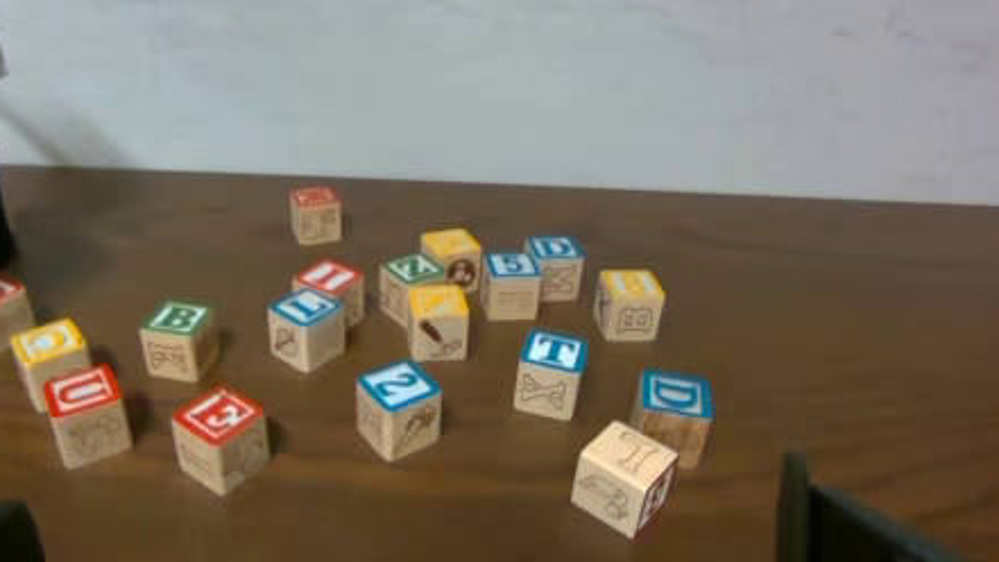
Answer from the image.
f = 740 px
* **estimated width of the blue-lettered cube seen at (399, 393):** 0.04 m
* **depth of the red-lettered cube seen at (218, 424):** 0.31 m
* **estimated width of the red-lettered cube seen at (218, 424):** 0.04 m
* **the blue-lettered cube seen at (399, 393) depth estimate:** 0.33 m
